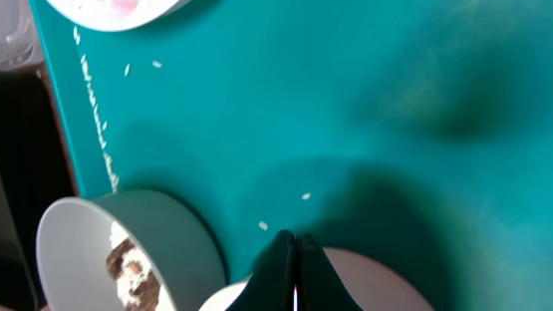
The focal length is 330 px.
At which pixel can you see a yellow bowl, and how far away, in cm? not visible
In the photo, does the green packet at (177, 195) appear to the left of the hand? green packet not visible
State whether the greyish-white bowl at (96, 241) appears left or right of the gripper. left
